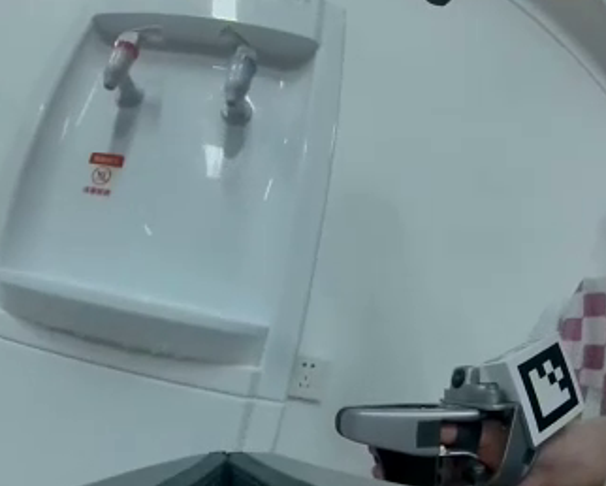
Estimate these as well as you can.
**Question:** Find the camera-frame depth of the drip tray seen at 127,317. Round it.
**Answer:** About 16 cm from the camera.

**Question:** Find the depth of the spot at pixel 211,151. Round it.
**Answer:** About 26 cm from the camera.

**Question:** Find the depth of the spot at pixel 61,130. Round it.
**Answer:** About 21 cm from the camera.

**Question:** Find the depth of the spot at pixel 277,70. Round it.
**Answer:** About 30 cm from the camera.

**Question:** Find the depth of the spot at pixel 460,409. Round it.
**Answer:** About 19 cm from the camera.

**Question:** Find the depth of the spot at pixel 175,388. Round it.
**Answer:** About 17 cm from the camera.

